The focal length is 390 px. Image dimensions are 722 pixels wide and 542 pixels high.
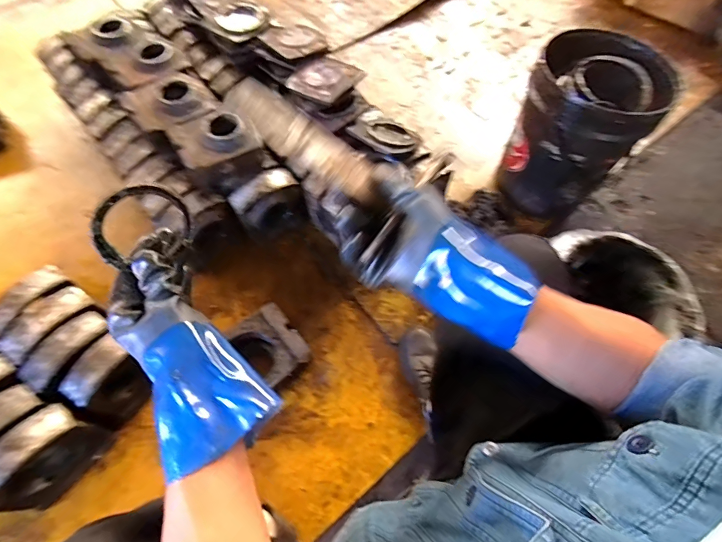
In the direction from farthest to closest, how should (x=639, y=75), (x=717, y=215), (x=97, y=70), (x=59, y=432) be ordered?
1. (x=717, y=215)
2. (x=97, y=70)
3. (x=639, y=75)
4. (x=59, y=432)

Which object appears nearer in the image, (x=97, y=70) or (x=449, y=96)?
(x=97, y=70)

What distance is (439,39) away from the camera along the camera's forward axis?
155.7 centimetres

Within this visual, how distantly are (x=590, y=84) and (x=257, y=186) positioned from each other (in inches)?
32.81

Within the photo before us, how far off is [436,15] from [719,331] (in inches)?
59.49

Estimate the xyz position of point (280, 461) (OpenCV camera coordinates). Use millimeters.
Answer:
(-171, 402, 828)

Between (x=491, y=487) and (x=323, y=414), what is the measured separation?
595 mm

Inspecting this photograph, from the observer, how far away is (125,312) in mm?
381

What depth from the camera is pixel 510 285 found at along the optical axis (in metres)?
0.324

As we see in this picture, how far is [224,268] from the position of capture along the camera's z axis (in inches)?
40.55

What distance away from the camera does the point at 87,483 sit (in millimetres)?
805

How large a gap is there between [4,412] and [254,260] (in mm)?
570

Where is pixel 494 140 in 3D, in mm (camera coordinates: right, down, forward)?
(456, -444, 1336)

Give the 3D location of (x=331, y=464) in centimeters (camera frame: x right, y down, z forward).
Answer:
(-6.3, 41.0, 83.2)

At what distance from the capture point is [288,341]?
34.35 inches

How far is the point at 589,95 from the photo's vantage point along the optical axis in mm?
903

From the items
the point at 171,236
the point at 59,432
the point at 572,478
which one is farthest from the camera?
the point at 59,432

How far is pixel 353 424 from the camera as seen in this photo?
0.866 meters

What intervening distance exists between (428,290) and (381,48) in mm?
1444

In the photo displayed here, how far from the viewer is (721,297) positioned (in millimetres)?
1066

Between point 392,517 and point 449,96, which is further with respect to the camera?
point 449,96

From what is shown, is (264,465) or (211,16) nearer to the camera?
(264,465)

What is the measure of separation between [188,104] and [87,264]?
481 mm
